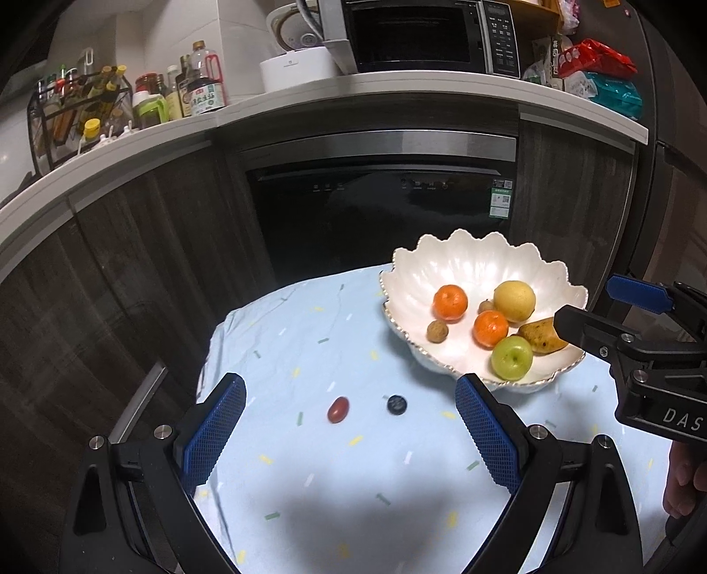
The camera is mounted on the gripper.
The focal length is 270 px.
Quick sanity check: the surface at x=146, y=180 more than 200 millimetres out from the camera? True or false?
True
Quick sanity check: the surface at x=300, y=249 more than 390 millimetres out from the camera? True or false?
True
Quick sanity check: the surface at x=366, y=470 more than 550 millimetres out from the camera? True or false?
False
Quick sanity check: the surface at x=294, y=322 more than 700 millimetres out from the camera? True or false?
False
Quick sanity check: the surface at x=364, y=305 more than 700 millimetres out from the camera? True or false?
False
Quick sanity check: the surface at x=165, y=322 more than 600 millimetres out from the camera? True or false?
False
